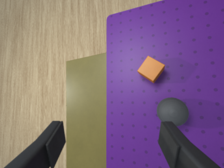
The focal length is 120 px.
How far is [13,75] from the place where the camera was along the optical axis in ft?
6.64

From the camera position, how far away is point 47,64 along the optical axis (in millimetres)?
1766

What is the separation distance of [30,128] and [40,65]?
935 millimetres

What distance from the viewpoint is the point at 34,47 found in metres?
1.91

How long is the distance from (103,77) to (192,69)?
0.25m

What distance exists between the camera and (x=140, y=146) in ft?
1.12

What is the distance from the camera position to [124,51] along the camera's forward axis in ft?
1.27

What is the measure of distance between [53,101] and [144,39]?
159.8 cm

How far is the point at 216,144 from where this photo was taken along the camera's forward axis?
285mm

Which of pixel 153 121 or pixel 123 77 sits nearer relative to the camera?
pixel 153 121

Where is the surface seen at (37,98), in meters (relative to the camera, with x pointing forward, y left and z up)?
(1.755, 1.091, -0.214)

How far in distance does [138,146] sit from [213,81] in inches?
9.84

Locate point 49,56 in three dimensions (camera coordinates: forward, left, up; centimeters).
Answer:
(177.0, 94.0, 41.1)

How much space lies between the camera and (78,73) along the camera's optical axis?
0.44 meters

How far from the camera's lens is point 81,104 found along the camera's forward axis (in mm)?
422

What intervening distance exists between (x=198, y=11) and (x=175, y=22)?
0.186 ft

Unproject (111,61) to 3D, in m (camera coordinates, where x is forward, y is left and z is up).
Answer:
(0.399, 0.003, 0.073)

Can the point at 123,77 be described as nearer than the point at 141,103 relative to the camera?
No

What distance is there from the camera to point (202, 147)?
0.965 feet

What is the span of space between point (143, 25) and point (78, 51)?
4.428 ft
